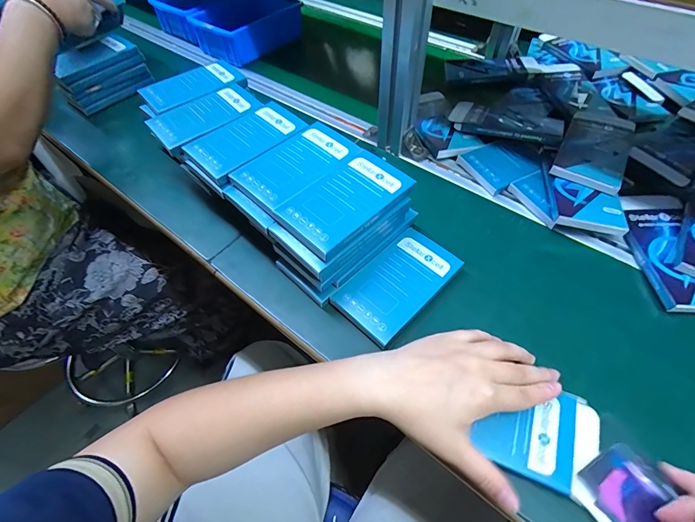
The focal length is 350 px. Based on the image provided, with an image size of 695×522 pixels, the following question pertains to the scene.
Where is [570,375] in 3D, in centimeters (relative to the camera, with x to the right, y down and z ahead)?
(20.6, 10.6, 32.7)

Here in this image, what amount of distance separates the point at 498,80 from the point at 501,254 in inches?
14.73

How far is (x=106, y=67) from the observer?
588 millimetres

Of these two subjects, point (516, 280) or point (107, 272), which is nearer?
point (516, 280)

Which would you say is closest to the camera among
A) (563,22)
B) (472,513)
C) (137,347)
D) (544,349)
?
(544,349)

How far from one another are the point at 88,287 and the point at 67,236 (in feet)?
0.379

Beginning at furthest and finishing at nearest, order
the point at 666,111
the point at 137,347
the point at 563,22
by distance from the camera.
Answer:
the point at 137,347
the point at 563,22
the point at 666,111

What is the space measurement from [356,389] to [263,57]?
2.321 ft

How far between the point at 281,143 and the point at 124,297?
0.411m

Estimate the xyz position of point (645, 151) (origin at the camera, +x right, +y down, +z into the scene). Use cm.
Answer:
(39.2, -14.4, 46.5)

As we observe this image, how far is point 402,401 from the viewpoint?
0.276 metres

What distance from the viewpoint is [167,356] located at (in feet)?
3.301

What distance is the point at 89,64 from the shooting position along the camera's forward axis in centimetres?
56.1

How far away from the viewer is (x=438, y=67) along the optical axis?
67.1cm

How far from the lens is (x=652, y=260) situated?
0.390 m

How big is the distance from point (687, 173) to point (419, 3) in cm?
39.8

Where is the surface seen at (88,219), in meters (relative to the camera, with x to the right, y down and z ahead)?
(-0.556, -0.089, 0.758)

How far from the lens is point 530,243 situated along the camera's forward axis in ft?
1.399

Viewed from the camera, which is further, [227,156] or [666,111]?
[666,111]

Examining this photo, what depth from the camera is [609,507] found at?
270 mm

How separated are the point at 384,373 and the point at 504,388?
0.101 metres

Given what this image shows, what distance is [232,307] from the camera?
2.317 feet

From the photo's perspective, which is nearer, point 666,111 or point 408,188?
point 408,188
